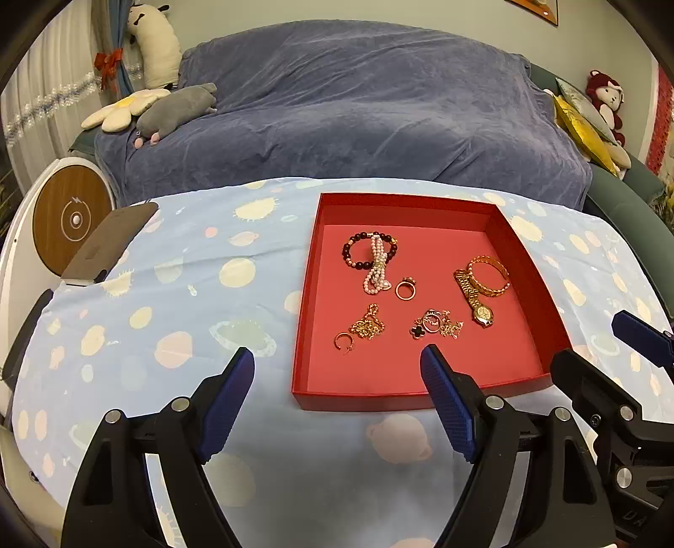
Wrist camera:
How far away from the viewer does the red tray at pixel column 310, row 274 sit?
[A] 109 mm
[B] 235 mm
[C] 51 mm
B
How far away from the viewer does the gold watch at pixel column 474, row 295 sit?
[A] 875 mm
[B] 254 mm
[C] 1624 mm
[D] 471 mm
B
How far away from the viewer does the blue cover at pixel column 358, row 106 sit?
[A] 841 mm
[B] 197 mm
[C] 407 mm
A
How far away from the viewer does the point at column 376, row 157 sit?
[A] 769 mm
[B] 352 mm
A
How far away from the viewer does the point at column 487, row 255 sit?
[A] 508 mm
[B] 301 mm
B
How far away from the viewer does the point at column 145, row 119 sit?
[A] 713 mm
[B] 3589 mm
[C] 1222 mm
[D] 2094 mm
A
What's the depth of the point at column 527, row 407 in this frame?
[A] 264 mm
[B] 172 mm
B
